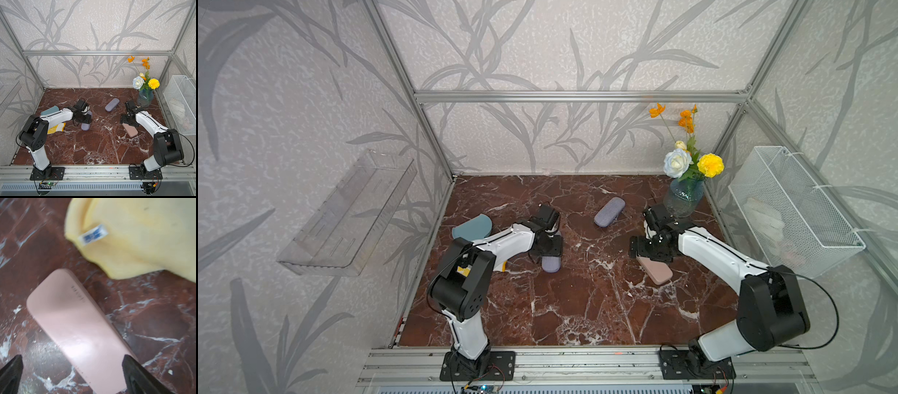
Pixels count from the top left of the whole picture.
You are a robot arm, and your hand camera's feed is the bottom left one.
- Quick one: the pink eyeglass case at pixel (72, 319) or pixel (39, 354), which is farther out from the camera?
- Pixel (39, 354)
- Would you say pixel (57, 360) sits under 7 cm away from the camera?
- No
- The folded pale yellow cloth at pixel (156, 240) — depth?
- About 13.0 cm
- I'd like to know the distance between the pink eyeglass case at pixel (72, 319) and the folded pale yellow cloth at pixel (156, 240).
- About 12.0 cm
